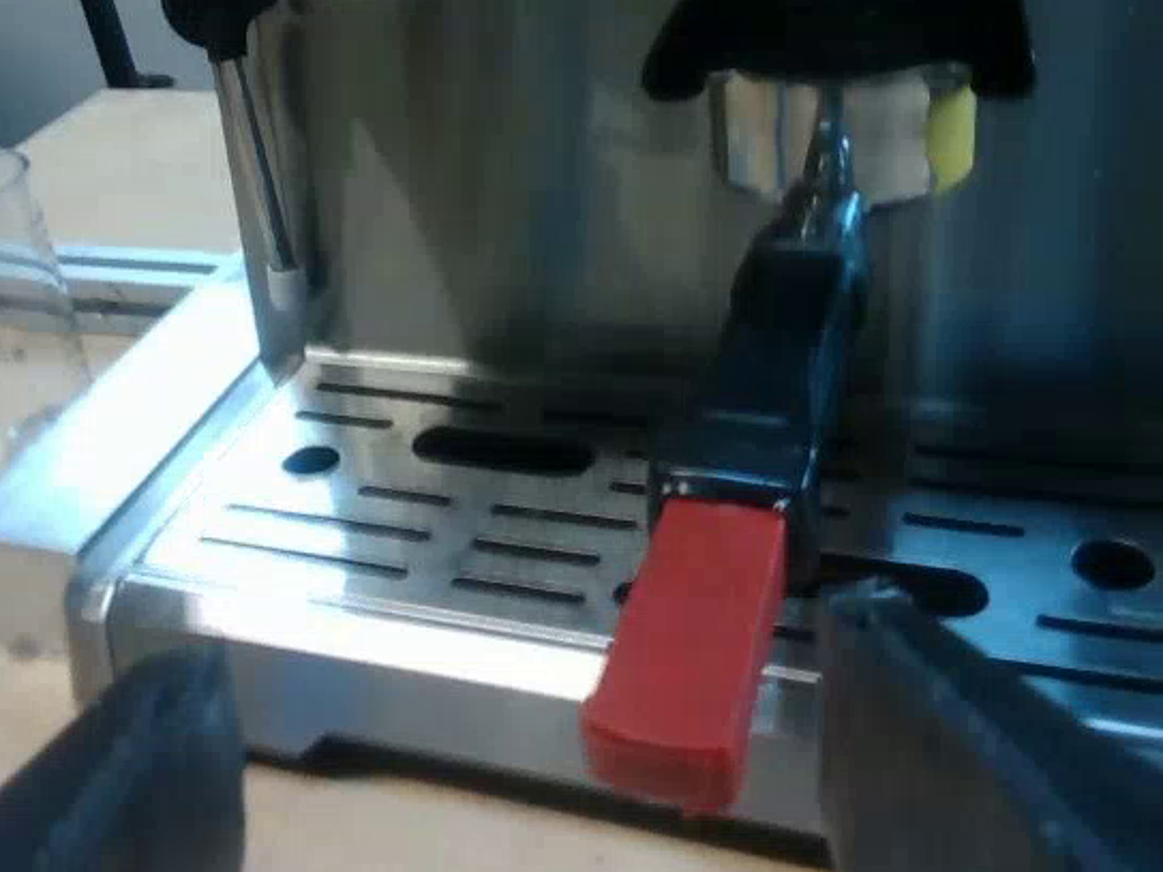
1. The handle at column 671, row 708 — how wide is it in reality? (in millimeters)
About 21 mm across.
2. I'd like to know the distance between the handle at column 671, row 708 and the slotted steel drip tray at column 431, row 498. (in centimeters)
Roughly 20.4 cm in a straight line.
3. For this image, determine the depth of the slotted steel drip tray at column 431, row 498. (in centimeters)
Around 37.7 cm.
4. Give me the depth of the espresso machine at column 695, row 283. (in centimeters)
Its depth is about 38.5 cm.
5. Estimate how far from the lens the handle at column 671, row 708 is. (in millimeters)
Around 178 mm.
